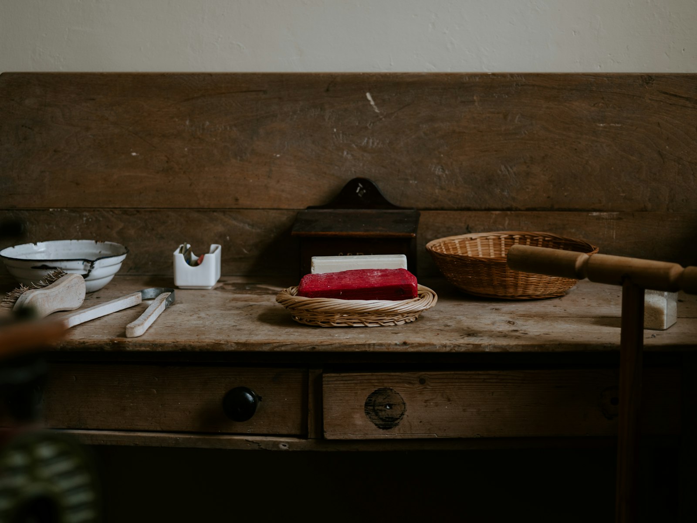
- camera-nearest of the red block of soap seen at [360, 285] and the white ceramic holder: The red block of soap.
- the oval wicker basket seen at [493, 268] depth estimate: 1.34 m.
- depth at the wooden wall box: 1.46 m.
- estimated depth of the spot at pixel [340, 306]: 1.20 m.
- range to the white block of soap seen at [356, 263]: 1.36 m.
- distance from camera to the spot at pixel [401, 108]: 1.56 m.
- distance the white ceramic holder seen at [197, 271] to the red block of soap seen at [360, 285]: 0.37 m.
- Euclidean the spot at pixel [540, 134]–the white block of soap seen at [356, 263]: 0.48 m.
